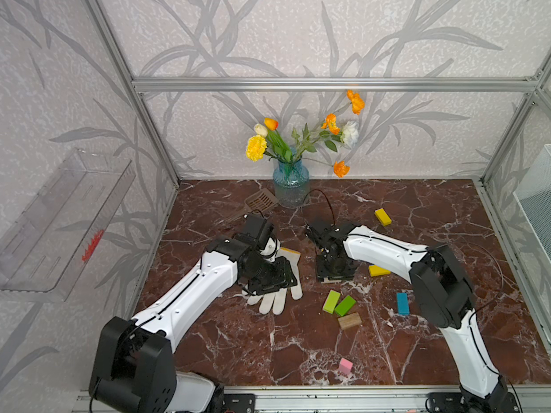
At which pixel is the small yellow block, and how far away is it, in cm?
(380, 212), 112.7 cm
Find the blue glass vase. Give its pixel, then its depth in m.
(296, 197), 1.168 m
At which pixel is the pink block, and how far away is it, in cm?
(345, 365), 76.8 cm
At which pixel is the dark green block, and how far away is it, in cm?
(344, 307), 90.7 cm
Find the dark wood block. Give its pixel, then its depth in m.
(352, 320), 0.882 m
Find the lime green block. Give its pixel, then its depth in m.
(333, 297), 0.925 m
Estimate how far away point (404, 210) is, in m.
1.14
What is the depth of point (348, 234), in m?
0.70
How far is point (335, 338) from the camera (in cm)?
86.4
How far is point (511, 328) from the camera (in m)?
0.88
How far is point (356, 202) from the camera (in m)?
1.17
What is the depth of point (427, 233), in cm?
108.2
